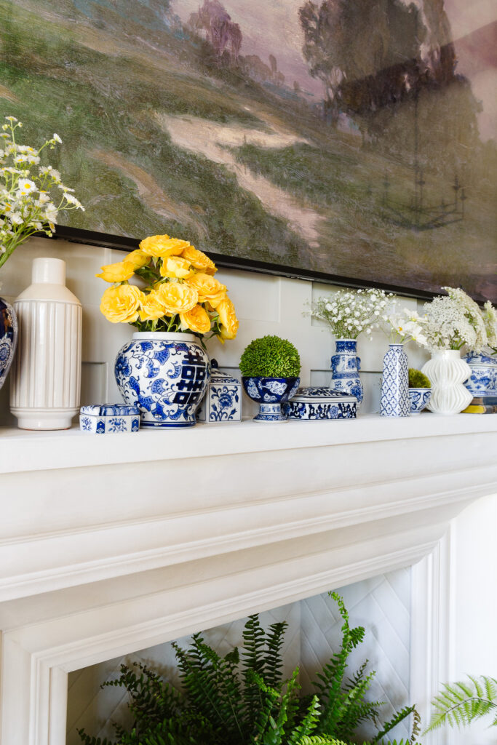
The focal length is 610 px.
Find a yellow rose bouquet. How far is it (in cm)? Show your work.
Location: (167, 290)
Opposite edges: (102, 271), (233, 310)
Size in the image = √((233 - 102)² + (310 - 271)²) = 137 px
Real size ≈ 25.8 cm
Depth = focal length × real size / size in the image = 610 × 25.8 / 137 = 114.9 cm
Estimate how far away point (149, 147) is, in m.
1.269
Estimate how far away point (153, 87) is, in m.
1.267
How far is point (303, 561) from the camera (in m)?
1.372
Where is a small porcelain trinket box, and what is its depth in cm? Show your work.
Location: (320, 405)
Opposite edges: (282, 406), (356, 404)
Size in the image = √((356 - 282)² + (406 - 404)²) = 74 px
Real size ≈ 16.3 cm
Depth = focal length × real size / size in the image = 610 × 16.3 / 74 = 134.4 cm
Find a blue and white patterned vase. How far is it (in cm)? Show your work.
Location: (163, 377)
Opposite edges: (143, 332), (185, 426)
Size in the image = √((185 - 143)² + (426 - 332)²) = 103 px
Real size ≈ 18.9 cm
Depth = focal length × real size / size in the image = 610 × 18.9 / 103 = 111.9 cm
